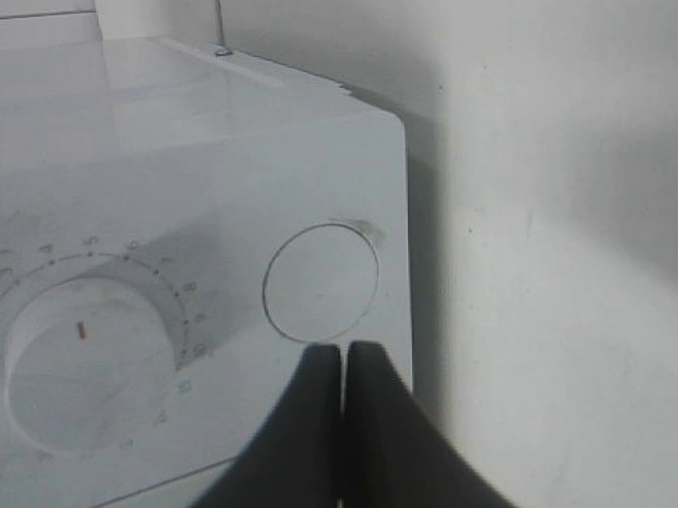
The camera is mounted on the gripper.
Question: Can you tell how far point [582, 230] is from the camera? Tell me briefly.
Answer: Roughly 158 millimetres from the viewpoint.

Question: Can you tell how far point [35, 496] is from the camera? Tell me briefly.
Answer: Roughly 184 millimetres from the viewpoint.

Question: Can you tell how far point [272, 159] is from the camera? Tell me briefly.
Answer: Roughly 181 millimetres from the viewpoint.

